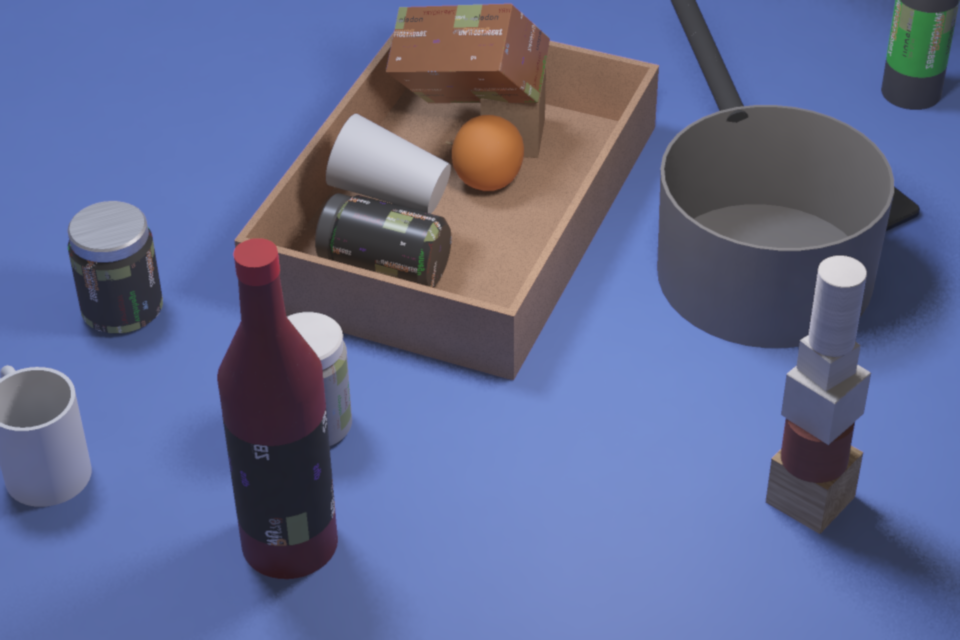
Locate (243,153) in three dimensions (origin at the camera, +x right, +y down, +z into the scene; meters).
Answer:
(-0.230, -0.162, 1.874)

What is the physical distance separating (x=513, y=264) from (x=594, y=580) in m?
0.369

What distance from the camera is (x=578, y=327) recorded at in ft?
5.542

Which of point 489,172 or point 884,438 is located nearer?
point 884,438

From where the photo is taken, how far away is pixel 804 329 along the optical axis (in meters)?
1.655

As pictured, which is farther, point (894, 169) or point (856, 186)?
point (894, 169)

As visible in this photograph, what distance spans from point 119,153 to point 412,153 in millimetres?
340

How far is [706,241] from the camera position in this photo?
1.614 m

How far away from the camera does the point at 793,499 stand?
1.512 m

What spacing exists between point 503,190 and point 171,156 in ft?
1.075

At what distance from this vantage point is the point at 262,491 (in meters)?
1.418

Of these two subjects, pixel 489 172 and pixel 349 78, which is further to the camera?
pixel 349 78

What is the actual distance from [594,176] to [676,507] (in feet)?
1.116

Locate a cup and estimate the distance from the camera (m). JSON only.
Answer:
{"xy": [386, 167], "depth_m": 1.695}

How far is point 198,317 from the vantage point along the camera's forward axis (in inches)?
67.06

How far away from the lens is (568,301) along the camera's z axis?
171.4cm

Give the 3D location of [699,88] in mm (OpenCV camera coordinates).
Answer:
(222, -234, 1945)

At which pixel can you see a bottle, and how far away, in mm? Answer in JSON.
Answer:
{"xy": [276, 428], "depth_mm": 1371}

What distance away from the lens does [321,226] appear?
5.585 feet
